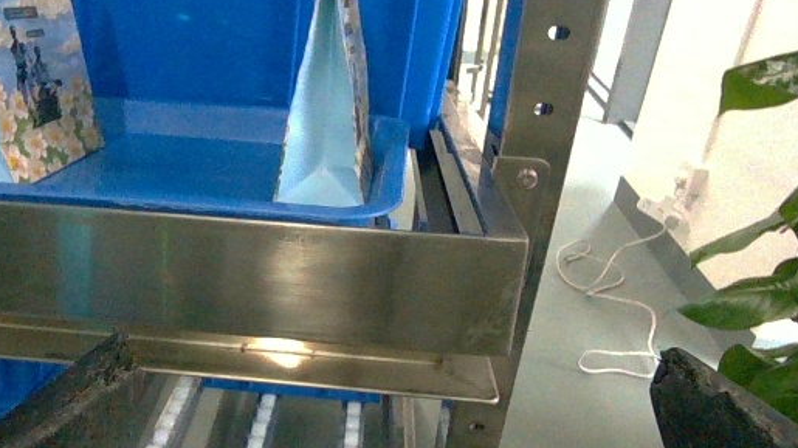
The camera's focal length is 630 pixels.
how far in front of the tool tip is the flower gift bag seen at column 13, row 99, along the approach
To be level with the flower gift bag seen at column 13, row 99, the gripper must still advance 30.1 centimeters.
Gripper needs to go left or right to reach the flower gift bag seen at column 13, row 99?
To reach the flower gift bag seen at column 13, row 99, the hand has to go left.
